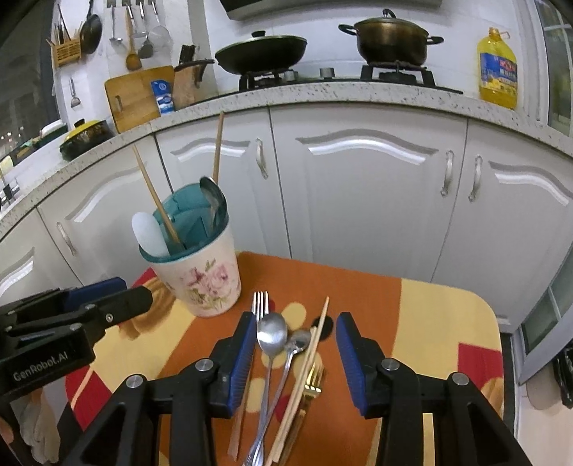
Which is closer to where the photo was taken from, the point at (x=310, y=111) or the point at (x=416, y=260)?
=> the point at (x=310, y=111)
i need the depth for the point at (x=280, y=215)
=> around 69.1 cm
Between the point at (x=329, y=397) and the point at (x=180, y=168), what's the distance?
=> around 77.7 cm
Depth estimate for the point at (x=329, y=397), please.
=> around 19.4 cm
Let me know the depth of the point at (x=230, y=401).
=> around 5.9 cm
how far the point at (x=416, y=260) from the point at (x=131, y=178)
=> around 88.9 cm
